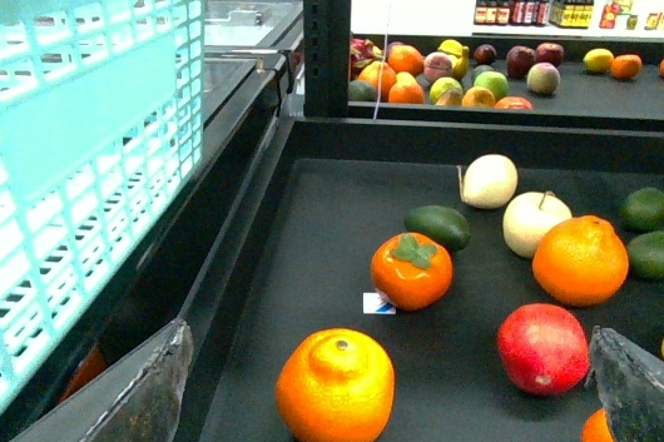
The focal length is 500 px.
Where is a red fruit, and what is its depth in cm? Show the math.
Pixel: (545, 347)
Edges: (529, 304), (559, 393)
Apparent size = √((559 - 529)² + (393 - 304)²) = 94 px
Real size ≈ 8.7 cm
Distance = focal length · real size / apparent size = 500 · 8.7 / 94 = 46.3 cm
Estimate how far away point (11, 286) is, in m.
0.25
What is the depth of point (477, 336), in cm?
57.1
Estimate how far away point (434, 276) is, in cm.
56.1
